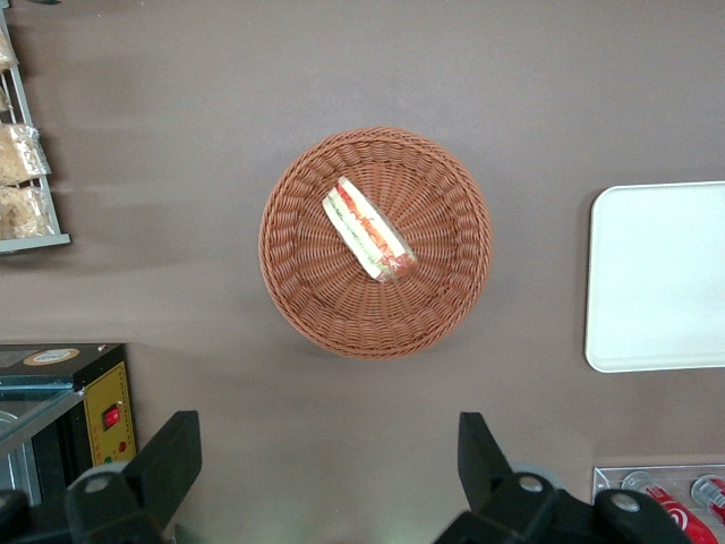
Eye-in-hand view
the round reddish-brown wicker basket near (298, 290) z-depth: 59 cm
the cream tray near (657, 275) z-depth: 61 cm
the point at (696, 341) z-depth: 63 cm
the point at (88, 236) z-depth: 60 cm
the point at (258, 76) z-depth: 57 cm
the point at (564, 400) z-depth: 65 cm
